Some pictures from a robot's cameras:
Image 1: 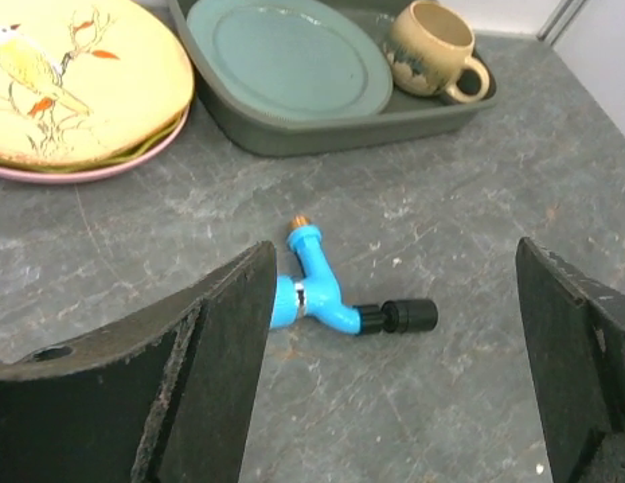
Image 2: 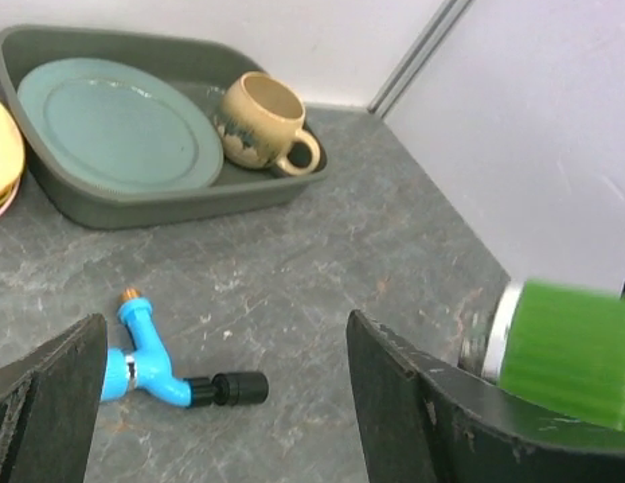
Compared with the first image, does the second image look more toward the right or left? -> right
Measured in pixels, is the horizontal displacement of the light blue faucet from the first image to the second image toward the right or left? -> left
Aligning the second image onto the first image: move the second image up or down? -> up
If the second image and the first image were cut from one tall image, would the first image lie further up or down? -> down
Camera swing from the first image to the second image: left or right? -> right
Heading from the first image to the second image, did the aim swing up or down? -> up
